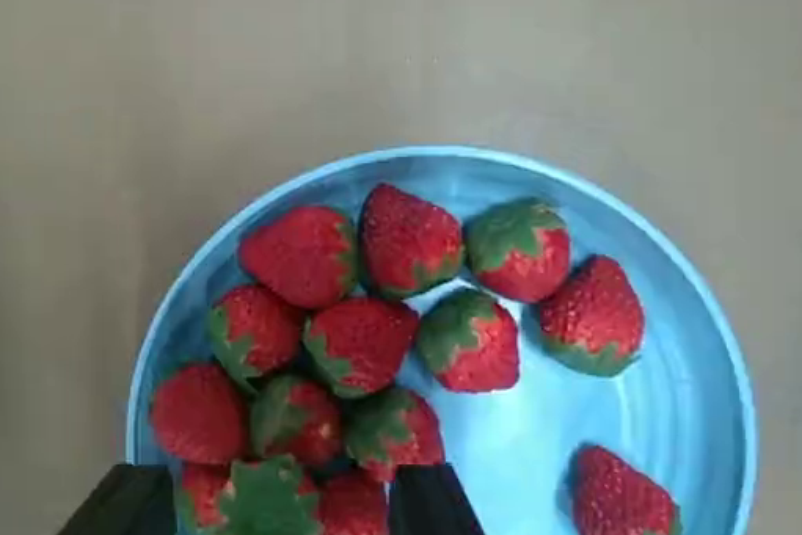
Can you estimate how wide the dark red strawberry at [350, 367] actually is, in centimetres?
3.6
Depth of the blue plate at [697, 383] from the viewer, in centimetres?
19.2
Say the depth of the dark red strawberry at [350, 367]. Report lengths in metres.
0.183
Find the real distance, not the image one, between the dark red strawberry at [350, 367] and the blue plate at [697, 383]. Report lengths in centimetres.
11.2
